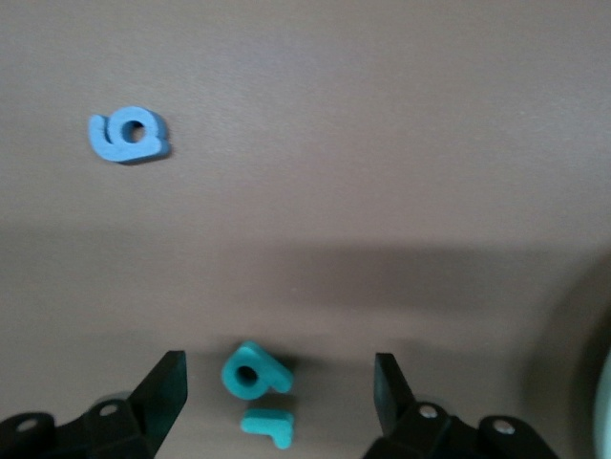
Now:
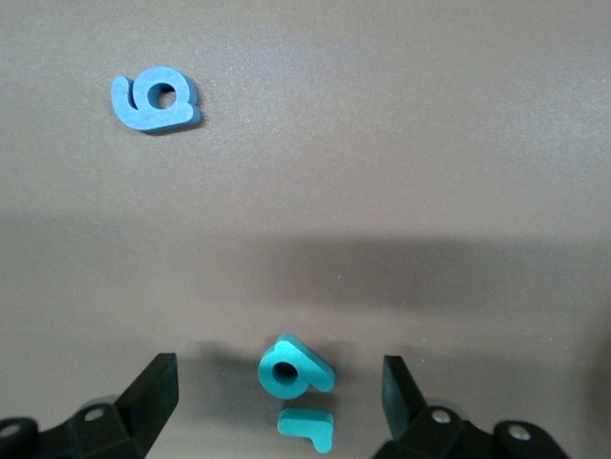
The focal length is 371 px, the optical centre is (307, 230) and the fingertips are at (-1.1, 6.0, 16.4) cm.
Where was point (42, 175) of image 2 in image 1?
[30, 201]
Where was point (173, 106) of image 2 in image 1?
[143, 140]
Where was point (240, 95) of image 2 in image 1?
[203, 128]
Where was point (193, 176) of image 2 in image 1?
[163, 200]
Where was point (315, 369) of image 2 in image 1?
[274, 372]
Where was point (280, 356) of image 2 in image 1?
[242, 360]
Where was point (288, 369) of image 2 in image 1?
[249, 372]
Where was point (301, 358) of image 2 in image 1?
[261, 362]
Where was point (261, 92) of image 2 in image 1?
[221, 126]
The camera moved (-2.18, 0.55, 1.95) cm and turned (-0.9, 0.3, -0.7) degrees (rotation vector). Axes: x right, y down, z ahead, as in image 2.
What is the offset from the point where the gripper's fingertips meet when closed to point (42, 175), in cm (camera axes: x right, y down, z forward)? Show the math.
Match in image 1: (30, 201)
Lens distortion: small
Without the rotation = (30, 201) rotated by (0.9, -0.3, 0.7) degrees = (27, 192)
Disparity in y = 192 - 175 = 17 px
Pixels from centre = 192 - 230 = -38 px
Depth = (focal length × move down - pixels from centre × move ahead) / disparity = (371 × 0.55 - (-38) × 1.95) / 17 = (204.05 - (-74.1)) / 17 = 278.15 / 17 = 16.4 cm
Right of the camera ≈ -11.9 cm
Down from the camera ≈ -2.5 cm
From the fingertips = (right, down, depth) - fingertips = (-11.9, -2.5, 16.4) - (-1.1, 6.0, 16.4) = (-10.8, -8.5, 0.0) cm
Between the fingers? no
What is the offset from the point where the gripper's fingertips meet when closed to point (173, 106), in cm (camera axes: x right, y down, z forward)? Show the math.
Match in image 1: (143, 140)
Lens distortion: small
Without the rotation = (143, 140) rotated by (0.9, -0.3, 0.7) degrees = (141, 132)
Disparity in x = 141 - 173 = -32 px
Pixels from centre = 141 - 307 = -166 px
Depth = (focal length × move right - pixels from centre × move ahead) / disparity = (371 × (-2.18) - (-166) × 1.95) / (-32) = (-808.78 - (-323.7)) / (-32) = -485.08 / (-32) = 15.2 cm
Right of the camera = (x - centre x) × depth / focal length = (173 - 307) × 15.2 / 371 = -5.5 cm
Down from the camera = (y - centre y) × depth / focal length = (106 - 230) × 15.2 / 371 = -5.1 cm
From the fingertips = (right, down, depth) - fingertips = (-5.5, -5.1, 15.2) - (-1.1, 6.0, 16.4) = (-4.4, -11.1, -1.2) cm
Between the fingers? no
